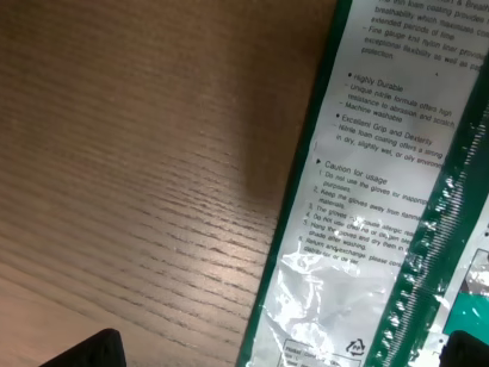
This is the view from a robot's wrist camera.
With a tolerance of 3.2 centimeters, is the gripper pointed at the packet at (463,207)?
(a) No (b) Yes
(a) No
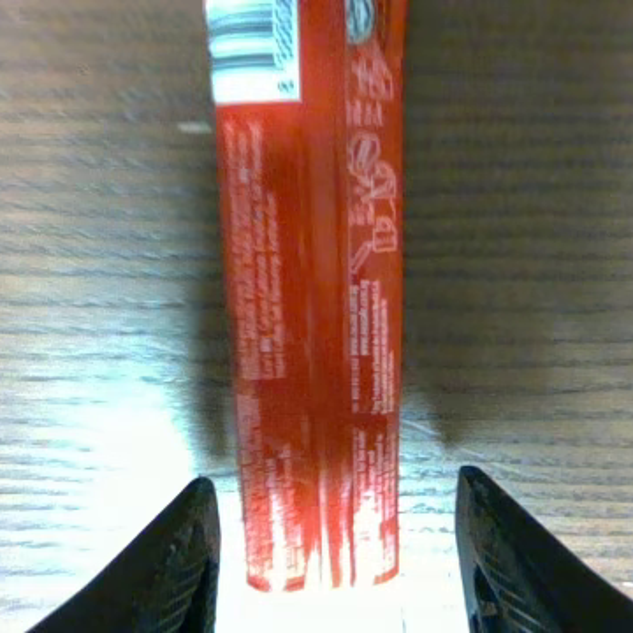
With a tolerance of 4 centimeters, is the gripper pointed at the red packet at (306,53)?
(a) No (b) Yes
(a) No
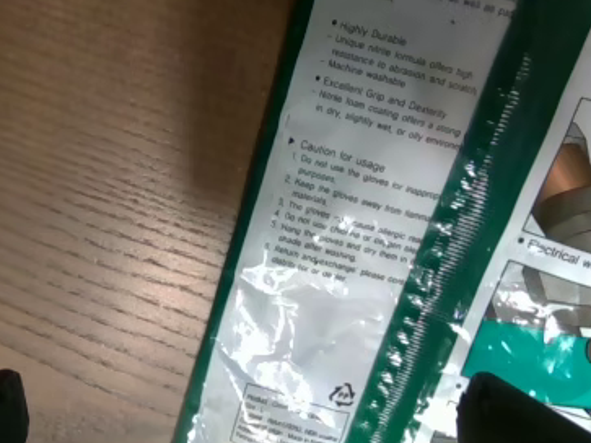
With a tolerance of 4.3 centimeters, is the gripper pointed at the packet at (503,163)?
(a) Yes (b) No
(b) No
